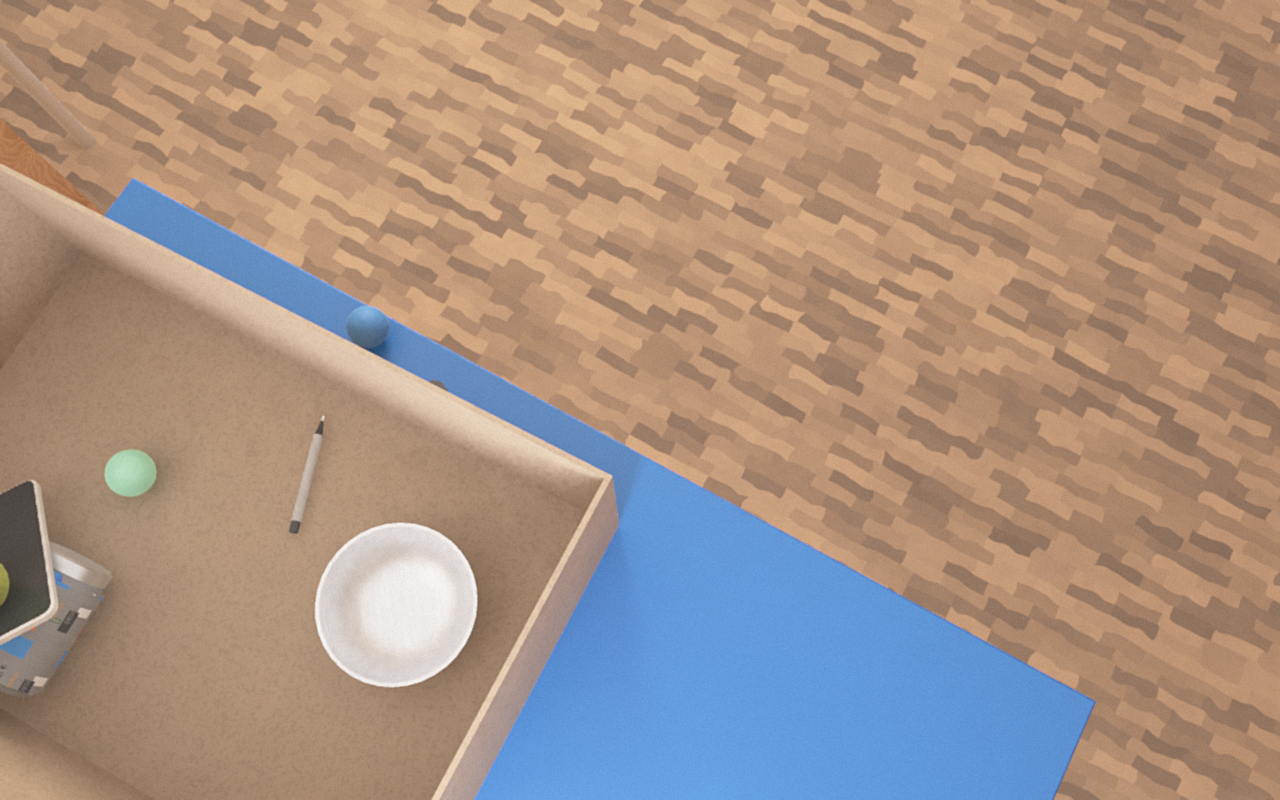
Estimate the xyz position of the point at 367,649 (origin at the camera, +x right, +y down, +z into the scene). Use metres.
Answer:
(-0.241, 0.220, 0.973)

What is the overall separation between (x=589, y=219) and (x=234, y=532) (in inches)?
45.38

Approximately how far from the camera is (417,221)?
2.035 meters

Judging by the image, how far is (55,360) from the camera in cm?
105.9

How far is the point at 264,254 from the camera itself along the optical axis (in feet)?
3.579

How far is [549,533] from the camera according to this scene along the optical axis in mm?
1012

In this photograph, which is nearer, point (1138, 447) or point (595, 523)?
point (595, 523)

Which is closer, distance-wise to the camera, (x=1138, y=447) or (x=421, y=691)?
(x=421, y=691)

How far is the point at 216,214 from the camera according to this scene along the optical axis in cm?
204.1

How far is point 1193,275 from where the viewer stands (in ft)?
6.561

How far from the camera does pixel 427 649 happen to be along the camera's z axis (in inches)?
38.44

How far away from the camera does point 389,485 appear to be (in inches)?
40.33

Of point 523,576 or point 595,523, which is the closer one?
point 595,523

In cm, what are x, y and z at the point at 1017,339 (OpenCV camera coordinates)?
(67.4, -10.8, 196.8)

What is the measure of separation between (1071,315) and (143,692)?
5.342ft

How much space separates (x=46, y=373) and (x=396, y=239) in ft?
3.327

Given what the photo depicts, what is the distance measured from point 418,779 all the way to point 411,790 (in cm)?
1.1
